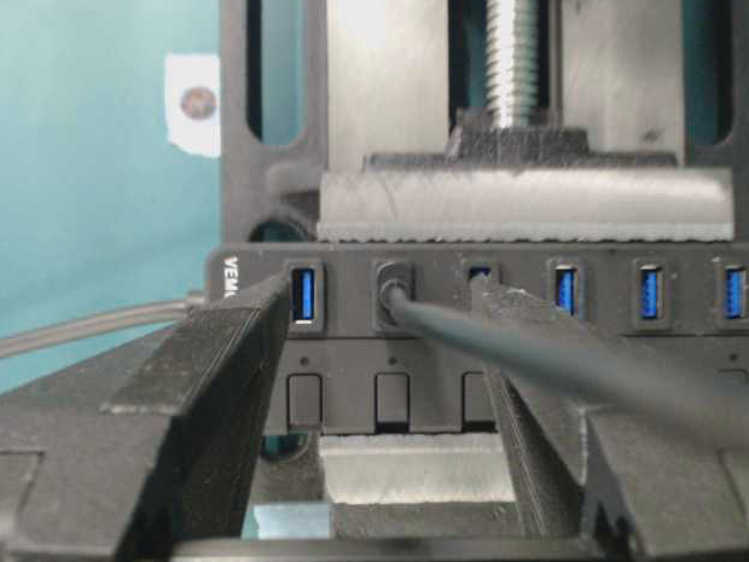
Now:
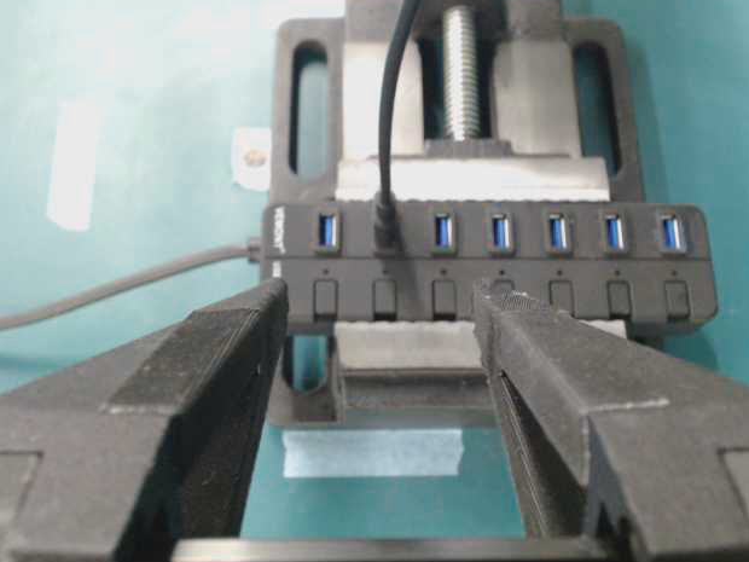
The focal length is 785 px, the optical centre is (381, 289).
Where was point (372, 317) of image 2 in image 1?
[373, 429]
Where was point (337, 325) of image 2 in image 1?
[322, 442]
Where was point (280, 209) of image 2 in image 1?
[233, 261]
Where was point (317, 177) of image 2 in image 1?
[289, 146]
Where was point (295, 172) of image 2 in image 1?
[257, 135]
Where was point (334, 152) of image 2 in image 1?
[314, 104]
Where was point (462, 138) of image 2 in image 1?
[510, 121]
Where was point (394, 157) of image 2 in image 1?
[407, 163]
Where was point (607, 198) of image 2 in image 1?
[728, 236]
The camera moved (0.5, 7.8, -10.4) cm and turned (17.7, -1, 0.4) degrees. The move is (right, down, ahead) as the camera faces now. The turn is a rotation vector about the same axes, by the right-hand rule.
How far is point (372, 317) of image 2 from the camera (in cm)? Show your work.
In image 1: (373, 429)
Lens distortion: small
With the camera's turn undone = (373, 429) rotated by (-17.7, 1, -0.4) degrees = (389, 703)
Parallax in y = 703 - 317 = 386 px
Pixels from centre = 703 - 289 = 414 px
Depth = (focal length * move down - pixels from centre * move ahead) / parallax = (785 * 7.8 - 414 * (-10.4)) / 386 = (6123 - (-4305.6)) / 386 = 10428.6 / 386 = 27.0 cm
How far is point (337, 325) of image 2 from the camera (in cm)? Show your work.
In image 1: (322, 442)
Lens distortion: small
With the camera's turn undone = (322, 442) rotated by (-17.7, 1, -0.4) degrees = (332, 719)
Parallax in y = 719 - 325 = 394 px
Pixels from centre = 719 - 289 = 430 px
Depth = (focal length * move down - pixels from centre * move ahead) / parallax = (785 * 7.8 - 430 * (-10.4)) / 394 = (6123 - (-4472)) / 394 = 10595 / 394 = 26.9 cm
